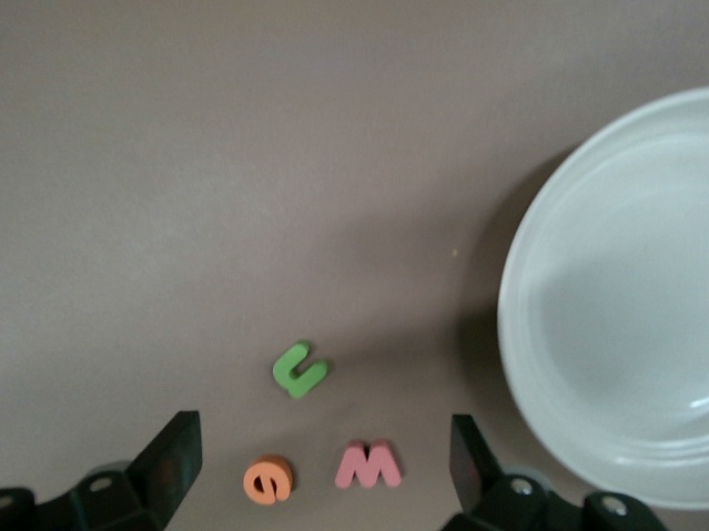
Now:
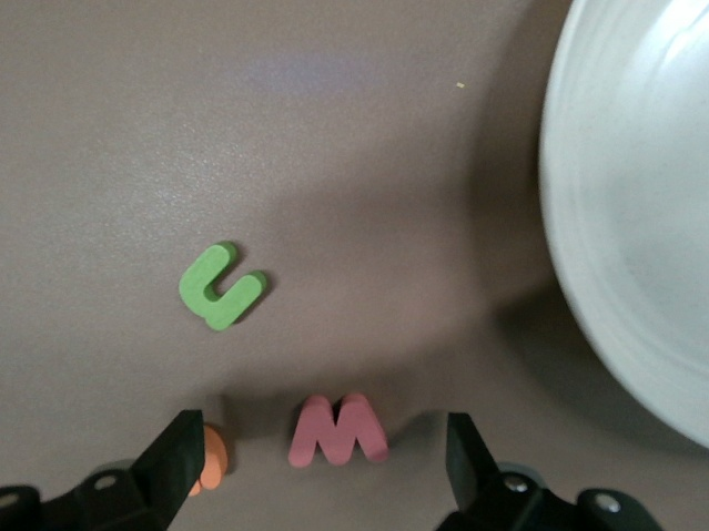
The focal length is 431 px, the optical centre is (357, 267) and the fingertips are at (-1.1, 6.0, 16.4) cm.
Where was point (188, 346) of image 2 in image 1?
[275, 408]
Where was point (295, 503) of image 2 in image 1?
[336, 513]
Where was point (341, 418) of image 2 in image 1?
[371, 455]
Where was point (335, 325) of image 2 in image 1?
[370, 396]
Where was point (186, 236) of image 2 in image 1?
[278, 336]
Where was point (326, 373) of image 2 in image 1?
[363, 426]
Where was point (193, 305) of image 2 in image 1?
[281, 382]
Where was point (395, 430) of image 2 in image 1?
[407, 466]
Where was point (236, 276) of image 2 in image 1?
[310, 363]
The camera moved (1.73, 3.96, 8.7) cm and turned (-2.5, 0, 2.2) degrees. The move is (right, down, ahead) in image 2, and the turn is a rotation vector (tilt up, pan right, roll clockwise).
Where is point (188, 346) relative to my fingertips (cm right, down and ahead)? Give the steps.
Same point in image 1: (275, 408)
Lens distortion: small
With the camera's turn undone = (275, 408) rotated by (2.5, 0, -2.2) degrees = (281, 390)
Disparity in x = 281 - 188 = 93 px
Pixels from centre = 281 - 357 = -76 px
Depth = (focal length * move right - pixels from centre * move ahead) / disparity = (431 * 1.73 - (-76) * 8.7) / 93 = (745.63 - (-661.2)) / 93 = 1406.83 / 93 = 15.1 cm
Right of the camera = (x - centre x) * depth / focal length = (188 - 357) * 15.1 / 431 = -5.9 cm
Down from the camera = (y - centre y) * depth / focal length = (346 - 267) * 15.1 / 431 = 2.8 cm
From the fingertips = (right, down, depth) - fingertips = (-5.9, 2.8, 15.1) - (-1.1, 6.0, 16.4) = (-4.8, -3.2, -1.3) cm
Between the fingers? no
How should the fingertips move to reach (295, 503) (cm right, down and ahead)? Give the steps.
Same point in image 1: (336, 513)
Lens distortion: small
With the camera's turn undone = (336, 513) rotated by (2.5, 0, -2.2) degrees = (345, 489)
Disparity in x = 345 - 295 = 50 px
Pixels from centre = 345 - 357 = -12 px
Depth = (focal length * move right - pixels from centre * move ahead) / disparity = (431 * 1.73 - (-12) * 8.7) / 50 = (745.63 - (-104.4)) / 50 = 850.03 / 50 = 17.0 cm
Right of the camera = (x - centre x) * depth / focal length = (295 - 357) * 17.0 / 431 = -2.4 cm
Down from the camera = (y - centre y) * depth / focal length = (503 - 267) * 17.0 / 431 = 9.3 cm
From the fingertips = (right, down, depth) - fingertips = (-2.4, 9.3, 17.0) - (-1.1, 6.0, 16.4) = (-1.3, 3.3, 0.6) cm
Between the fingers? no
